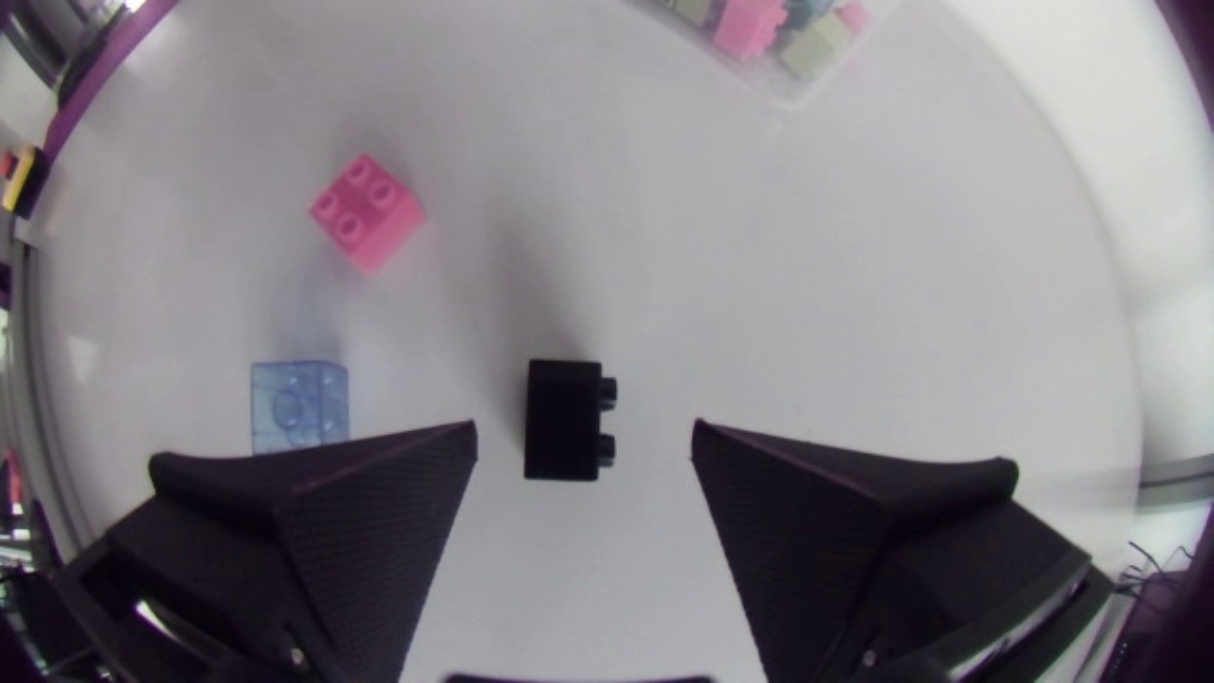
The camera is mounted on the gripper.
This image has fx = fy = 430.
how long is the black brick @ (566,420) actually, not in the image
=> I'd put the black brick @ (566,420) at 3 centimetres.
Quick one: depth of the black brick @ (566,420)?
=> 11 centimetres from the camera.
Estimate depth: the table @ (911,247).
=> It's 17 centimetres away.
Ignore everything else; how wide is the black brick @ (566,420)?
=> Roughly 2 centimetres.
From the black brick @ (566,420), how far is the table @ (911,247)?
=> About 18 centimetres, straight-line.
